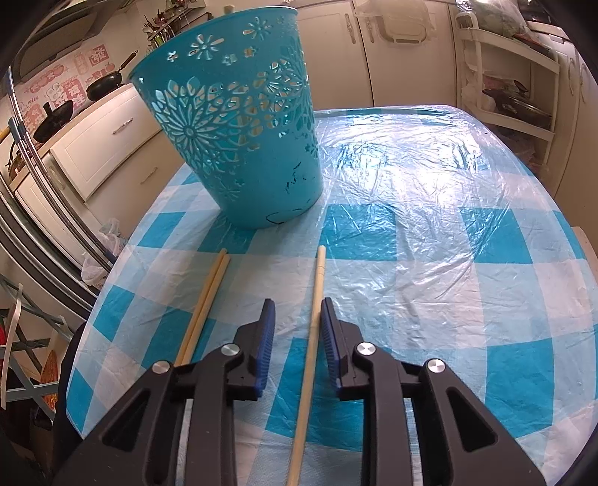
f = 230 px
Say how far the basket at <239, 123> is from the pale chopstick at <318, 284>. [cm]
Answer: 10.7
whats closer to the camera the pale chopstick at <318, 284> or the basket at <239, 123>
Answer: basket
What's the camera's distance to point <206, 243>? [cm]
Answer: 19.5
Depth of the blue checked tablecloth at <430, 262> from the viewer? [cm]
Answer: 12.8
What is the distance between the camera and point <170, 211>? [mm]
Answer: 254
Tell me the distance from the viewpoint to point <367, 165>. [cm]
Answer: 20.8
